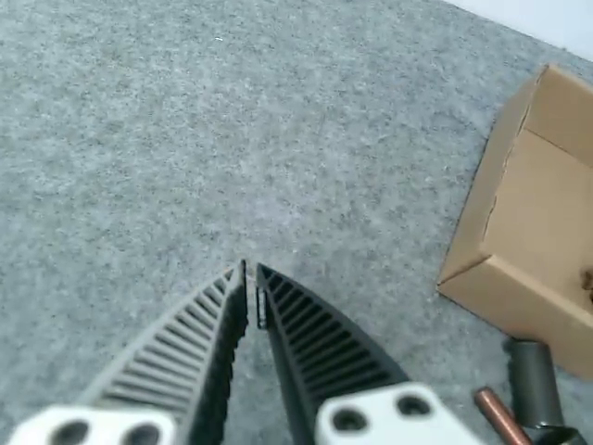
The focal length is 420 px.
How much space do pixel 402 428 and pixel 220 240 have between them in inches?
5.55

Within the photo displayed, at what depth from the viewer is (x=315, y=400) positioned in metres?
0.086

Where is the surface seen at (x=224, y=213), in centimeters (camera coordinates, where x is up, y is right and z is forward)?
(0.3, -3.2, 20.9)

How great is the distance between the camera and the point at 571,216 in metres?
0.269

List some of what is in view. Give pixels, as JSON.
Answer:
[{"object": "box", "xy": [519, 233]}]

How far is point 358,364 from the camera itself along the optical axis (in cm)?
9.4

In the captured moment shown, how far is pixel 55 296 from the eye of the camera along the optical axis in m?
0.175

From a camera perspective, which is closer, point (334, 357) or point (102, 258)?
point (334, 357)

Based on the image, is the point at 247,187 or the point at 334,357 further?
the point at 247,187

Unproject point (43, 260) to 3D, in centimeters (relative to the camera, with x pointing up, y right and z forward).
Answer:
(-1.7, -10.4, 17.9)

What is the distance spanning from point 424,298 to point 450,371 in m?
0.036

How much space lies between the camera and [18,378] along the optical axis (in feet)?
0.526

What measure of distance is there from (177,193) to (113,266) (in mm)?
46

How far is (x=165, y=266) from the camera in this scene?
191mm

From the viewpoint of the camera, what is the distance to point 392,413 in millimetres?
77

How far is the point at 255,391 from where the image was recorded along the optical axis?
173 millimetres

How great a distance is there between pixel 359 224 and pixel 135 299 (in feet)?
0.385
